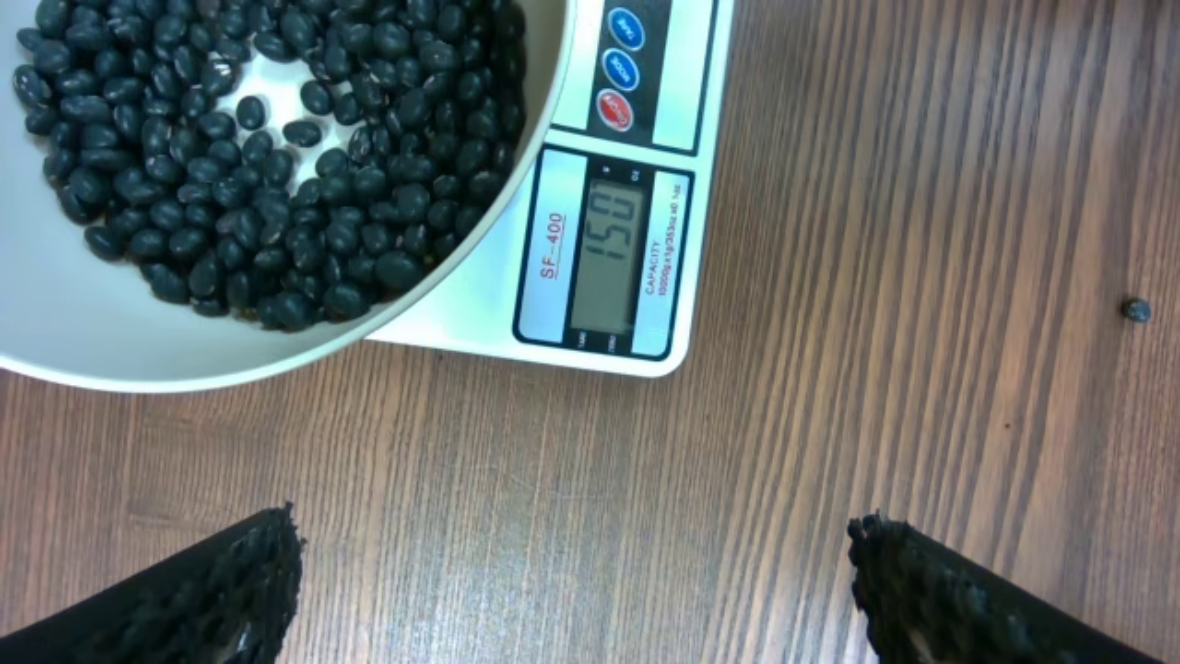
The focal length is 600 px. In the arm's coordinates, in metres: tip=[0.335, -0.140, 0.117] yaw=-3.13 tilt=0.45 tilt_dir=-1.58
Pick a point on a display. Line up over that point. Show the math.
Display: at (603, 296)
Going straight down, the gripper lands at: (587, 424)
Offset right in the image ~ 0.006 m
Offset up in the image ~ 0.046 m
Image right, in the arm's axes = (cos(yaw), sin(yaw)) = (cos(-3.13), sin(-3.13)) = (-1.000, -0.012)
Image up, in the arm's axes = (-sin(yaw), cos(yaw)) = (0.012, -1.000)
Move = offset right * image right + offset up * image up = 0.006 * (-1.000, -0.012) + 0.046 * (0.012, -1.000) = (-0.005, -0.046) m
New position = tip + move = (0.335, -0.140) + (-0.005, -0.046) = (0.330, -0.186) m
Distance to move = sqrt((-0.005)**2 + (-0.046)**2) = 0.046 m
Lined up already (within 0.02 m)? 0.046 >= 0.02, so no
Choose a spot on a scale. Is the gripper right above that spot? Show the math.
Scale: at (566, 294)
Going straight down, the gripper lands at: (587, 424)
Offset right in the image ~ -0.007 m
Offset up in the image ~ 0.047 m
Image right, in the arm's axes = (cos(yaw), sin(yaw)) = (cos(-3.13), sin(-3.13)) = (-1.000, -0.012)
Image up, in the arm's axes = (-sin(yaw), cos(yaw)) = (0.012, -1.000)
Move = offset right * image right + offset up * image up = -0.007 * (-1.000, -0.012) + 0.047 * (0.012, -1.000) = (0.008, -0.047) m
New position = tip + move = (0.335, -0.140) + (0.008, -0.047) = (0.343, -0.187) m
Distance to move = sqrt(0.008**2 + (-0.047)**2) = 0.048 m
Lined up (within 0.02 m)? 0.048 >= 0.02, so no
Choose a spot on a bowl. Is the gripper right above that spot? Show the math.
Bowl: at (93, 334)
Going straight down, the gripper lands at: (587, 424)
Offset right in the image ~ -0.115 m
Offset up in the image ~ 0.032 m
Image right, in the arm's axes = (cos(yaw), sin(yaw)) = (cos(-3.13), sin(-3.13)) = (-1.000, -0.012)
Image up, in the arm's axes = (-sin(yaw), cos(yaw)) = (0.012, -1.000)
Move = offset right * image right + offset up * image up = -0.115 * (-1.000, -0.012) + 0.032 * (0.012, -1.000) = (0.115, -0.031) m
New position = tip + move = (0.335, -0.140) + (0.115, -0.031) = (0.450, -0.171) m
Distance to move = sqrt(0.115**2 + (-0.031)**2) = 0.119 m
Lined up (within 0.02 m)? 0.119 >= 0.02, so no
